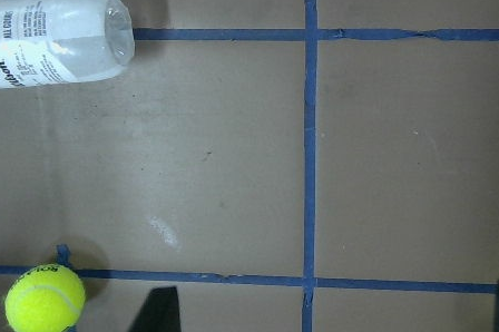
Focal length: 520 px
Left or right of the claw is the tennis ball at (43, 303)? left
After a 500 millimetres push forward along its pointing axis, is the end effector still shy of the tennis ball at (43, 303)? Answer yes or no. no
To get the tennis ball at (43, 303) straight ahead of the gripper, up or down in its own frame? down
